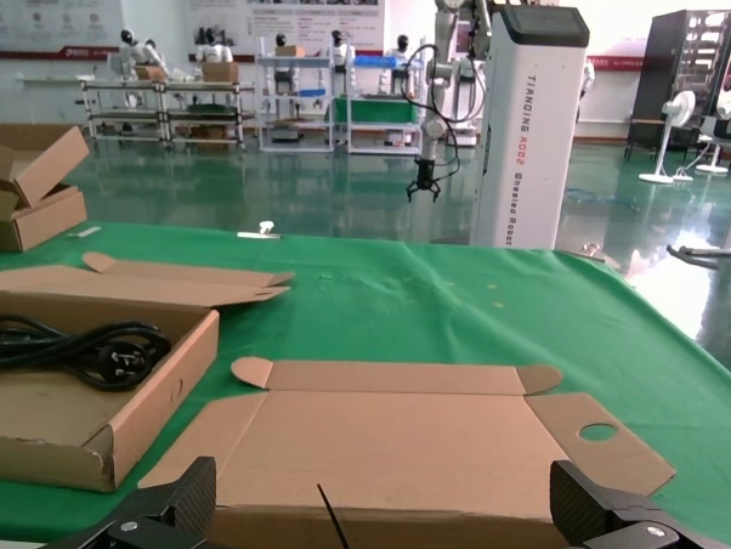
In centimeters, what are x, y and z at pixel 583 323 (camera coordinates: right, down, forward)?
(26.3, 5.9, 56.9)

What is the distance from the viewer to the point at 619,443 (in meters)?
0.354

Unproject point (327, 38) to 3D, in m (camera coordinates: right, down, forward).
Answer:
(-0.387, -2.398, 4.813)

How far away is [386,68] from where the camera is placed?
448.5 centimetres

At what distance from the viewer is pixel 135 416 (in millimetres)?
327

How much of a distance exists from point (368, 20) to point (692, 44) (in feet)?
9.579

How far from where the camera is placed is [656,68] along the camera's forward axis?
169.73 inches

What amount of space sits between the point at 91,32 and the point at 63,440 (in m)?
5.388

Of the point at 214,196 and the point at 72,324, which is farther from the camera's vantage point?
the point at 214,196

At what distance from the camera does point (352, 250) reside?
76.9 cm

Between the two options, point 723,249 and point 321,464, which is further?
point 723,249

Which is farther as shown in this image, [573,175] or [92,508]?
[573,175]

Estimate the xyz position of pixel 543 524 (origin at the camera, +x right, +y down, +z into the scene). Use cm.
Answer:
(10.0, 14.1, 26.5)

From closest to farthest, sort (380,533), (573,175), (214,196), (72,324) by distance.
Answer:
(380,533)
(72,324)
(214,196)
(573,175)

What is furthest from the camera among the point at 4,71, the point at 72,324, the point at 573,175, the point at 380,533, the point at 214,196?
the point at 4,71

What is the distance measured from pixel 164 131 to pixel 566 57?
4.126 m

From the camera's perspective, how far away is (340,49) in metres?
4.369

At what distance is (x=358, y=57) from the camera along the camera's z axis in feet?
14.650

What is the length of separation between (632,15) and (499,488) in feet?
17.410

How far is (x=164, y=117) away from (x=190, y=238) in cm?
432.6

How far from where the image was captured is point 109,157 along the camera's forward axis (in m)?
4.219

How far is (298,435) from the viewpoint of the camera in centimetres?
34.9

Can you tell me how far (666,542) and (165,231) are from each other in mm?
845
